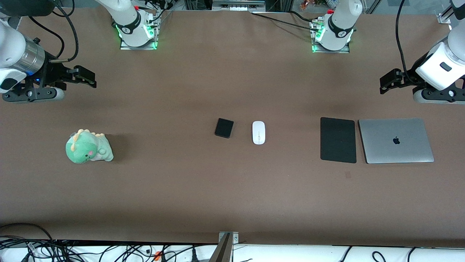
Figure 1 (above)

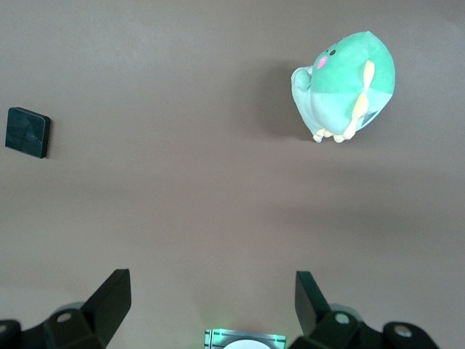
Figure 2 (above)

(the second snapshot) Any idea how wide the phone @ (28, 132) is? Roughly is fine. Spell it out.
Eight centimetres
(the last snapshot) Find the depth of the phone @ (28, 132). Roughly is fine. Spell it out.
Fifty-four centimetres
